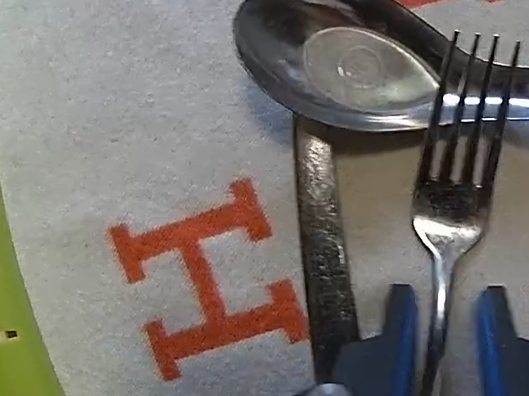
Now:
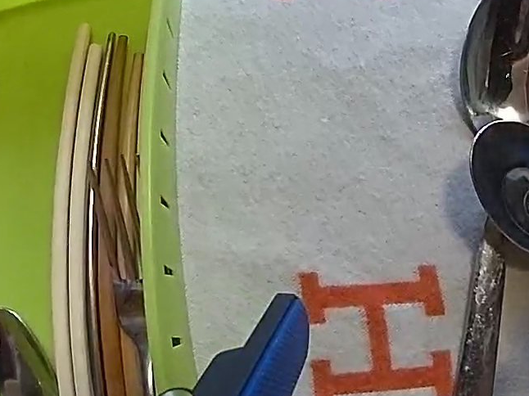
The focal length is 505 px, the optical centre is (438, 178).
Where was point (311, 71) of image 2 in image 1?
[93, 9]
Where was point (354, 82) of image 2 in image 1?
[134, 2]
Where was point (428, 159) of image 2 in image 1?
[219, 56]
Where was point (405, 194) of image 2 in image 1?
[200, 103]
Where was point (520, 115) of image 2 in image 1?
out of view
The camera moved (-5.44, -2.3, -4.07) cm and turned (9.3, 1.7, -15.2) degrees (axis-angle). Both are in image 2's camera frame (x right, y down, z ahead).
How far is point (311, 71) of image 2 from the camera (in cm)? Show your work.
Match in image 1: (93, 9)
Lens distortion: too large to triangulate
Depth by eye ≈ 17.6 cm
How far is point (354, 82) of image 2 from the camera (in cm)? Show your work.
Match in image 1: (134, 2)
Lens distortion: too large to triangulate
Depth by eye ≈ 17.8 cm
